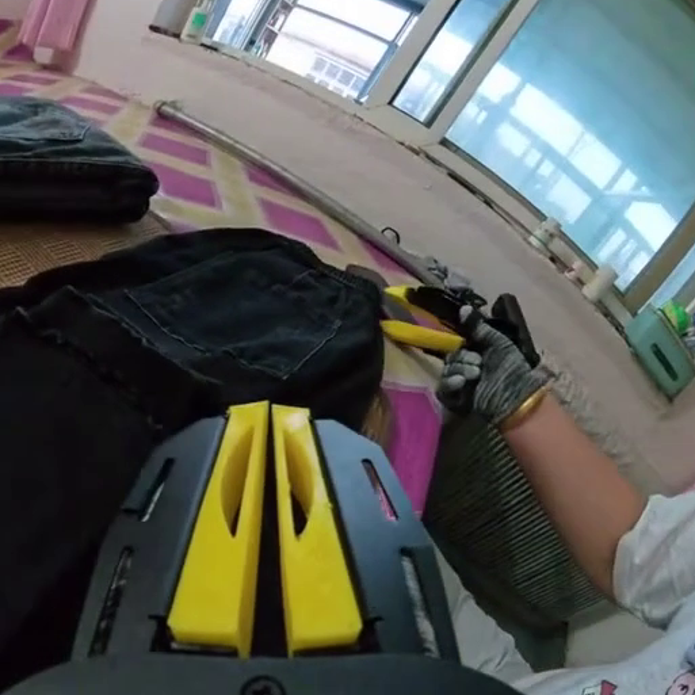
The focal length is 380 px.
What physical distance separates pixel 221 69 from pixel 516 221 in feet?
4.149

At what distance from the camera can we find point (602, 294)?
132.6 cm

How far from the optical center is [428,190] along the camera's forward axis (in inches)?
51.16

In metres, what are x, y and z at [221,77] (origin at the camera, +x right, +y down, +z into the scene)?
(-0.440, -1.089, 1.271)

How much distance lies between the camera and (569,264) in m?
1.367

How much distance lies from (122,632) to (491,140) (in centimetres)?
174.6

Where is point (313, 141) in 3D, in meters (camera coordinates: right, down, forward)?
(-0.097, -0.749, 1.296)

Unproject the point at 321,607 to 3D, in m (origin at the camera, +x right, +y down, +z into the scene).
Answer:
(-0.003, 0.047, 0.060)

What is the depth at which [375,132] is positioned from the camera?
126.7 centimetres

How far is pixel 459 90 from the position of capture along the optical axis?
1.330 m

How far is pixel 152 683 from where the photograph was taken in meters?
0.036

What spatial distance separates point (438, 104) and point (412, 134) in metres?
0.202

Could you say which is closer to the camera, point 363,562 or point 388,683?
point 388,683

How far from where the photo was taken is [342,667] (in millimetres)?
44

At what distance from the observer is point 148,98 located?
4.408 ft

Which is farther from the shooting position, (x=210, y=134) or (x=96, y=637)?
(x=210, y=134)

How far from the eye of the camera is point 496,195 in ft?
4.519

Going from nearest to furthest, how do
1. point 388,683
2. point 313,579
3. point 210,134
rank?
1. point 388,683
2. point 313,579
3. point 210,134

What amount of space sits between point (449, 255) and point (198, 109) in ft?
3.695

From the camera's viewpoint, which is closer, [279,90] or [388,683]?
[388,683]

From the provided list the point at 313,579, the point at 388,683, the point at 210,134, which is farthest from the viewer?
the point at 210,134

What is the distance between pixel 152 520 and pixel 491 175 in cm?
165.4

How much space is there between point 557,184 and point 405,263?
826 millimetres
